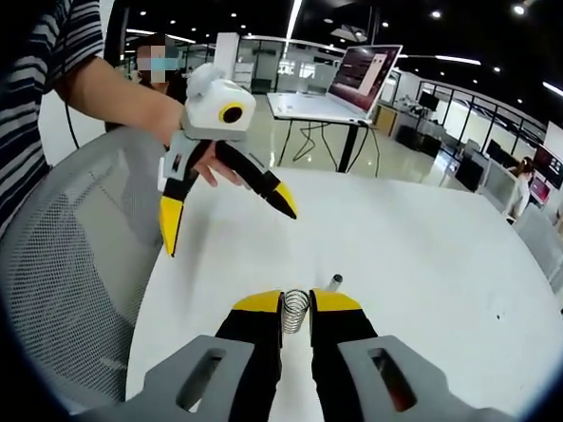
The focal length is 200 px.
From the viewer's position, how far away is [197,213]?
1.089 ft

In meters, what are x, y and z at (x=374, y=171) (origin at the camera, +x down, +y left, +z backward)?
(-0.557, -1.322, -2.611)

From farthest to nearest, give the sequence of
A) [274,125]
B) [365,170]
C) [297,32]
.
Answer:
[297,32]
[274,125]
[365,170]

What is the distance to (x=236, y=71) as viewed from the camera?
438.1 centimetres

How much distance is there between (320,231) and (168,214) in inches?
9.67

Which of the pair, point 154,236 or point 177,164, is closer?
point 177,164

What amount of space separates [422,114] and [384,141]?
1.410 m

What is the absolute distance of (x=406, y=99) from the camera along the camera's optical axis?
398.7 centimetres

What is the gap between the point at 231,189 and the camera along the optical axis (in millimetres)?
400

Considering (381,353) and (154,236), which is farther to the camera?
(154,236)

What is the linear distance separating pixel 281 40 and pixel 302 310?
595.7 centimetres

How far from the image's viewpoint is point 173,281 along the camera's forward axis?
0.223 meters

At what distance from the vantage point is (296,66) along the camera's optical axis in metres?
4.219

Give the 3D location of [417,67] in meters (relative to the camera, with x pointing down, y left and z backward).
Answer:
(-4.039, -3.796, -3.575)

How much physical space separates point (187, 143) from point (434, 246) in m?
0.460

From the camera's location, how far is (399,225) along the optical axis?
0.369 m

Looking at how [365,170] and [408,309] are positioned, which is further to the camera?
[365,170]

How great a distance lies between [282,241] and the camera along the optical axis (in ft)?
1.001

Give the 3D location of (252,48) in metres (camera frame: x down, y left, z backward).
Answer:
(-4.303, 0.839, -4.047)

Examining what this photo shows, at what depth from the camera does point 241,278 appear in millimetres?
247

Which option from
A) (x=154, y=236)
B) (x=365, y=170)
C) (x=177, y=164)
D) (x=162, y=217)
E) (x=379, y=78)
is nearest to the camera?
(x=162, y=217)

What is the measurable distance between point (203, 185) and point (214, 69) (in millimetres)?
269

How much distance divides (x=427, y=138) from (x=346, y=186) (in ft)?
16.527
